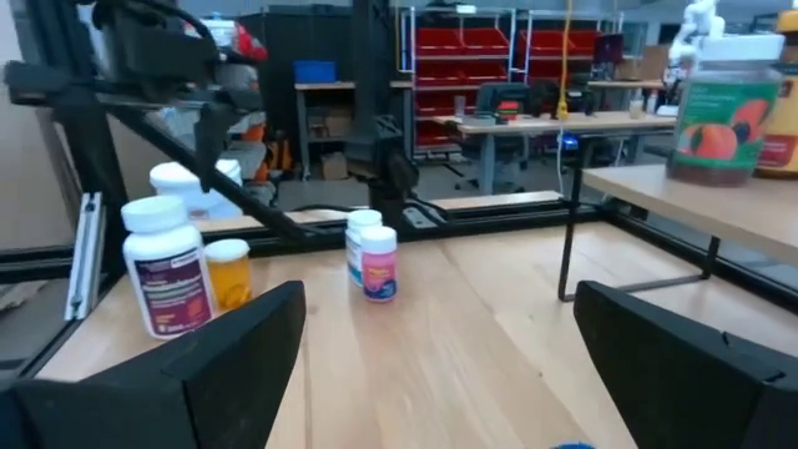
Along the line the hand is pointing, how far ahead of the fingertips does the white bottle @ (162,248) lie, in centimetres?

The along-axis distance from the fingertips to the white bottle @ (162,248) works out to 22.9 centimetres.

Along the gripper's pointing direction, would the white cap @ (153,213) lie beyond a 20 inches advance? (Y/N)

N.

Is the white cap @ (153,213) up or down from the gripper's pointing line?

In the gripper's own frame, pointing straight at the white cap @ (153,213) requires the gripper to move down.

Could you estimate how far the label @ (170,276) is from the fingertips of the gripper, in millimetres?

Straight-line range from the fingertips to the label @ (170,276): 336 millimetres.

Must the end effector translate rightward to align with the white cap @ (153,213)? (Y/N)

N.

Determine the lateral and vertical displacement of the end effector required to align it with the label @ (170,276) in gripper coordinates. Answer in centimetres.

The sideways and vertical offset from the gripper's axis to the label @ (170,276) is 22.0 centimetres left and 11.4 centimetres down.

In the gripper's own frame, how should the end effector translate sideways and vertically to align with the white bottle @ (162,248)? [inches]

In the gripper's frame, pointing the fingers straight at the white bottle @ (162,248) calls for a shift of 8.7 inches left and 3.4 inches down.

